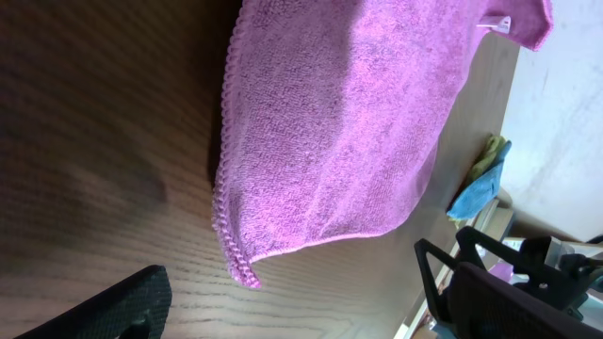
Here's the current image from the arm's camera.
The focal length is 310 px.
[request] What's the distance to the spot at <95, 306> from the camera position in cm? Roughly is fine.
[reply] 7 centimeters
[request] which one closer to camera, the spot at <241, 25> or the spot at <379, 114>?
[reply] the spot at <241, 25>
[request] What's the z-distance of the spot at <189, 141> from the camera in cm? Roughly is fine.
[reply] 11 centimeters
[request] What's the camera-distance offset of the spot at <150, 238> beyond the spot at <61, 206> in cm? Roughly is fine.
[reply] 3 centimeters
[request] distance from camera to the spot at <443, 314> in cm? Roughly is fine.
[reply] 31 centimeters
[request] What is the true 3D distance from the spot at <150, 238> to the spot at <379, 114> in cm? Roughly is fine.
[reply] 15 centimeters
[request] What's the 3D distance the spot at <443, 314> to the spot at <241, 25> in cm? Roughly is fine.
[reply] 33 centimeters
